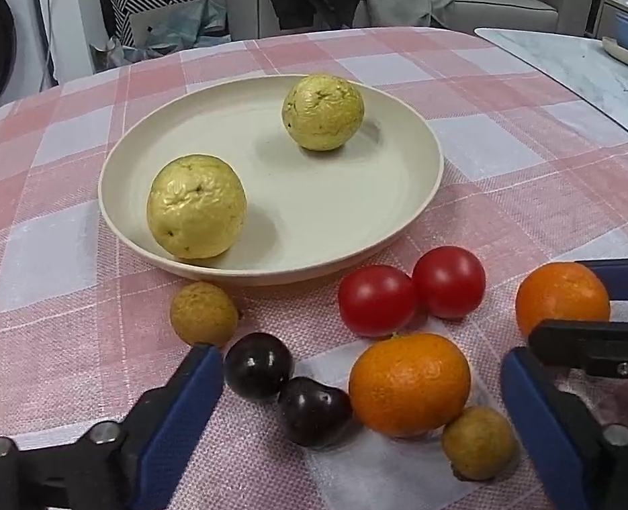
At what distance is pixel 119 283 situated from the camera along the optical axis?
195mm

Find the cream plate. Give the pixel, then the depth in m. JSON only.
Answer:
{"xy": [372, 213], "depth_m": 0.221}

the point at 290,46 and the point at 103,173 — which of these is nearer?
the point at 103,173

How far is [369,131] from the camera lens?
27.3cm

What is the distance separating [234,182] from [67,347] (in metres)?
0.113

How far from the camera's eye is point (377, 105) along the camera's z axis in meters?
0.273

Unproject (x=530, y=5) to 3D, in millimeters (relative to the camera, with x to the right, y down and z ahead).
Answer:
(783, -932, 1178)

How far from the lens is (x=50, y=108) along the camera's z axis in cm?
35.2

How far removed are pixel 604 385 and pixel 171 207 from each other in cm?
20.4

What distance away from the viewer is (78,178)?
0.856ft

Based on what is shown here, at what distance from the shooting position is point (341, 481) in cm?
13.0

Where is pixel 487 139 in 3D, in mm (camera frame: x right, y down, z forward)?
(129, -87, 281)

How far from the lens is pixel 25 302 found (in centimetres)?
18.5

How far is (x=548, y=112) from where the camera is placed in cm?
31.9

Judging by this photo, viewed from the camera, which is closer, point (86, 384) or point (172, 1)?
point (86, 384)

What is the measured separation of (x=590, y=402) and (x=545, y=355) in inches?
1.63

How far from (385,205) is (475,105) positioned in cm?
16.9

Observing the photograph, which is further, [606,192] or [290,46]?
[290,46]
